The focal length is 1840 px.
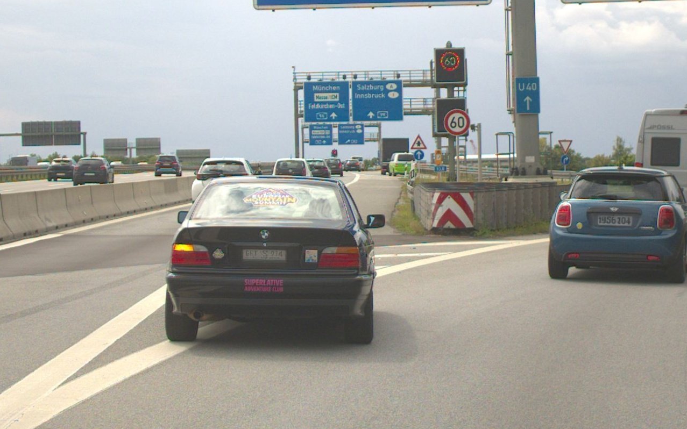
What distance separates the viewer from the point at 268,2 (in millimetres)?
44081

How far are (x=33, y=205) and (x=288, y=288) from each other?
21.8 m

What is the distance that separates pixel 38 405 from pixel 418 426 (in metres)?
2.38

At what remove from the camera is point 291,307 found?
13948mm

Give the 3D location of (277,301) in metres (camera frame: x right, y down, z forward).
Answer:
(-0.49, 0.64, 13.77)

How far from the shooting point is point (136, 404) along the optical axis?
11267 millimetres

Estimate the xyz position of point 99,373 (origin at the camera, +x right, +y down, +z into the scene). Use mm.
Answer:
(-1713, 1108, 12954)

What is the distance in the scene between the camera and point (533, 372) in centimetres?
1333

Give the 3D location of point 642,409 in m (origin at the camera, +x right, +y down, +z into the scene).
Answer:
(1.84, 1.19, 11.37)

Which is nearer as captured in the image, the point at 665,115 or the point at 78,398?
the point at 78,398

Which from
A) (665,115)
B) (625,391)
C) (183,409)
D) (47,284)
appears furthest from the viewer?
(665,115)

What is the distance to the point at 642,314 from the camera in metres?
18.5

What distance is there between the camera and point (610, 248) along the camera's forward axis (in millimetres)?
22825

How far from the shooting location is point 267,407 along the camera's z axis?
36.6 ft

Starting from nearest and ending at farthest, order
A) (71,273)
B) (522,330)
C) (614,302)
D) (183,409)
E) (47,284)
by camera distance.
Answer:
1. (183,409)
2. (522,330)
3. (614,302)
4. (47,284)
5. (71,273)

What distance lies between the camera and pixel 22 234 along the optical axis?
32.8m

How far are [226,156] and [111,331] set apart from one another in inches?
1384

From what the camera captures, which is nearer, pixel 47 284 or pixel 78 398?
pixel 78 398

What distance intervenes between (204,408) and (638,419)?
8.50 ft

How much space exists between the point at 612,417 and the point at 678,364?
3.21 meters

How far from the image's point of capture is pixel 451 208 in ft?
114

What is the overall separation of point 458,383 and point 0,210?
20.2 meters

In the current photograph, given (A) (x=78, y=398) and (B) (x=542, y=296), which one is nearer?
(A) (x=78, y=398)
